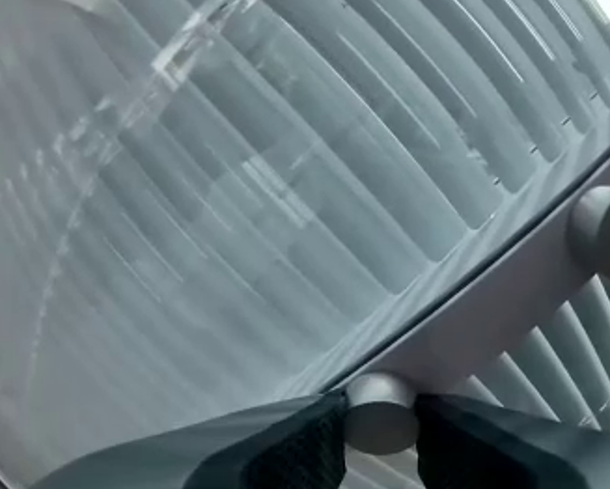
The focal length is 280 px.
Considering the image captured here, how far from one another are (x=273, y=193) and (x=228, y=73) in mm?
53

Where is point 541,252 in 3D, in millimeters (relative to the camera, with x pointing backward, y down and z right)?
(-72, 2, 77)

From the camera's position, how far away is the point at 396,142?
0.347 ft

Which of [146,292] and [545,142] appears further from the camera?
[146,292]

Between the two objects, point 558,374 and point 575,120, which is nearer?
point 575,120

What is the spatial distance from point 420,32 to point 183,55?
9.9 cm

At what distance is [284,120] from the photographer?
112mm

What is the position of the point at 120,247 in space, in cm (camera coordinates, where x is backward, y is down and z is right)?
(-13.8, 0.1, -9.3)

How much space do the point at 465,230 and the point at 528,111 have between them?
0.197ft

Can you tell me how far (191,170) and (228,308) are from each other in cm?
6.5

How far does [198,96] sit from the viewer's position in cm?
11.4

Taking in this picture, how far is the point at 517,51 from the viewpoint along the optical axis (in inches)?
3.27

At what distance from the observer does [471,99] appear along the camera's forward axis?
94 mm

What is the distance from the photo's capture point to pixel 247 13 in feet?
0.335

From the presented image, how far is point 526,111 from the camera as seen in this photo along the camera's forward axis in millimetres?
89

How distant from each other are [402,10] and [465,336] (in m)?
0.129

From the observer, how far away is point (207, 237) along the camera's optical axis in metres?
0.130

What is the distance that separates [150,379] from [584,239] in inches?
8.49

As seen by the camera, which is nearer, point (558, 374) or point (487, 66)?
point (487, 66)

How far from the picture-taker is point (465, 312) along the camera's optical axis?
8.3 centimetres

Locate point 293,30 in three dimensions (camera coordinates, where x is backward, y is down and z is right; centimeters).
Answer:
(-10.1, -8.5, -0.8)
